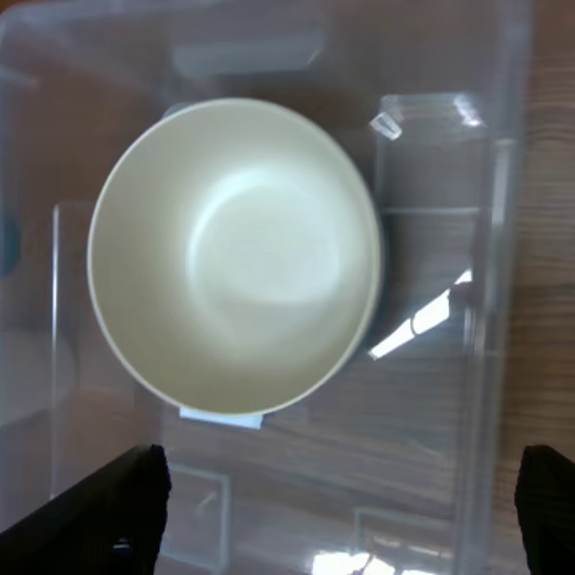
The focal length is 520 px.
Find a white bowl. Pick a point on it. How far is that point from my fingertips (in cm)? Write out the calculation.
Where the fingertips would meet: at (333, 475), depth ≈ 9.5 cm
White bowl: at (233, 248), depth ≈ 33.9 cm
Forward = object depth − fingertip depth = 33.9 − 9.5 = 24.4 cm
Right of the fingertips ≈ -6.5 cm
Down from the fingertips ≈ -5.9 cm
Straight-line distance = √(forward² + right² + down²) = √(24.4² + (-6.5)² + (-5.9)²) = 25.9 cm
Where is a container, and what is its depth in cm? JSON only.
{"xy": [344, 489], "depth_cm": 36.4}
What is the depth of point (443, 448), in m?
0.341
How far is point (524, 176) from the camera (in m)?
0.316
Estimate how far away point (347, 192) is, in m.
0.283
